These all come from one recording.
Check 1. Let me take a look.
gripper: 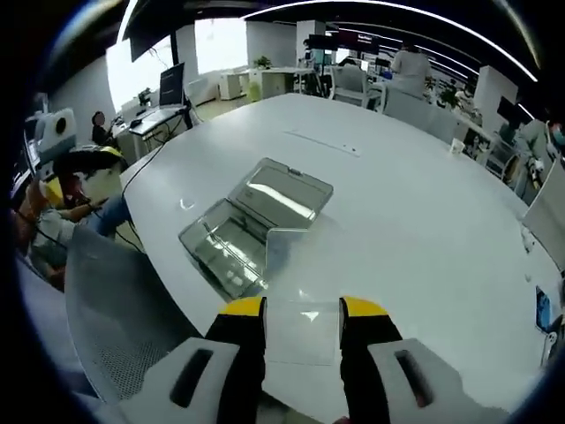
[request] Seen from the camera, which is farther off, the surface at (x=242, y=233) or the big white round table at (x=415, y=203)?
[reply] The big white round table at (x=415, y=203)
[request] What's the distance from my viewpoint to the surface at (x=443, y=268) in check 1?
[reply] 27.6 cm
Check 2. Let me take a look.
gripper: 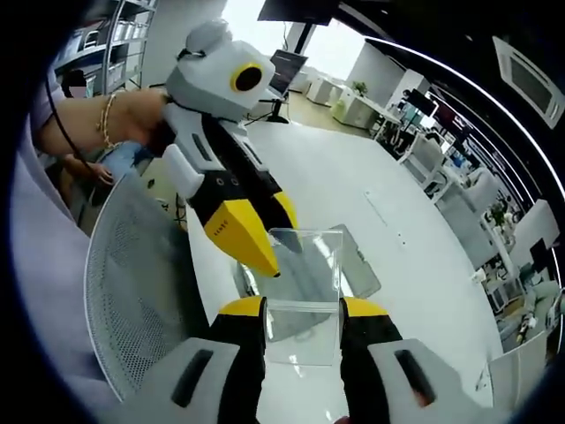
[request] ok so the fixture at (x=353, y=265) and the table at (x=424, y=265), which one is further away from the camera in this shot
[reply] The table
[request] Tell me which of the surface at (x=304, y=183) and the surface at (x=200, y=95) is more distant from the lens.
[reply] The surface at (x=304, y=183)
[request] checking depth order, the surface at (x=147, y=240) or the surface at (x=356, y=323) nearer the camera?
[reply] The surface at (x=356, y=323)
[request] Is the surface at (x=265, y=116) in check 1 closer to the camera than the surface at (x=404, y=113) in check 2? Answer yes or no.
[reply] Yes
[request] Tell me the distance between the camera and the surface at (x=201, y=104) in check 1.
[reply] 386.2 cm
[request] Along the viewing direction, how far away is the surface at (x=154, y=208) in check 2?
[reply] 26.6 cm
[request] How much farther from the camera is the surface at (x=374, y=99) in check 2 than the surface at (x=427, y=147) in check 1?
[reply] 412.9 cm
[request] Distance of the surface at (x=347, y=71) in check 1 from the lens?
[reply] 161.6 cm
